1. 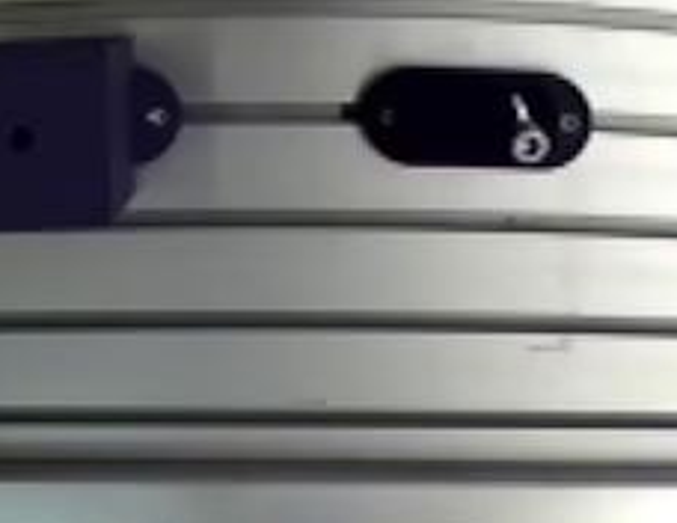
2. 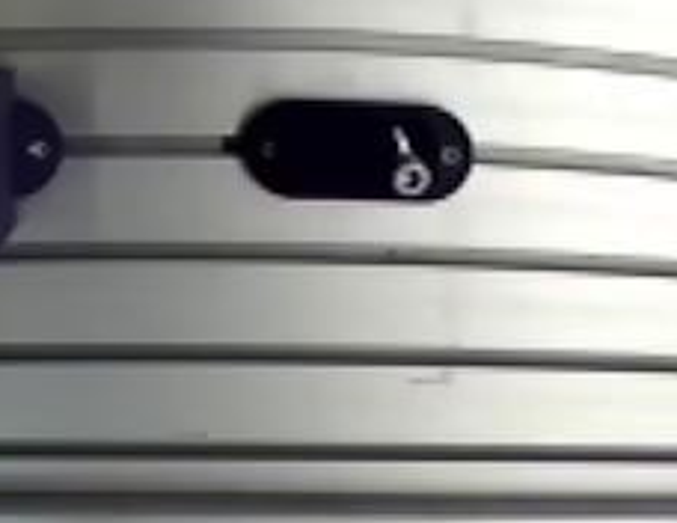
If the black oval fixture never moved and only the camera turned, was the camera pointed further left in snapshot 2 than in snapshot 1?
No
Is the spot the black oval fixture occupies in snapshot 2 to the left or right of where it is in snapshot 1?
Left
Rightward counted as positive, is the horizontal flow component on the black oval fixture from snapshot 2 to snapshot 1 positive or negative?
Positive
